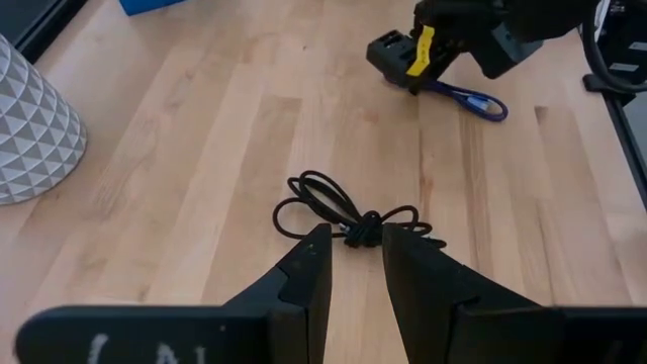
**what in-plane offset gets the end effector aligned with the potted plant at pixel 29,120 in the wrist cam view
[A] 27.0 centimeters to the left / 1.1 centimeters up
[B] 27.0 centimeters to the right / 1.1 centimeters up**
A

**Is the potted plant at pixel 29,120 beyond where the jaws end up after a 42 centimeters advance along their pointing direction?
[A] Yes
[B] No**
B

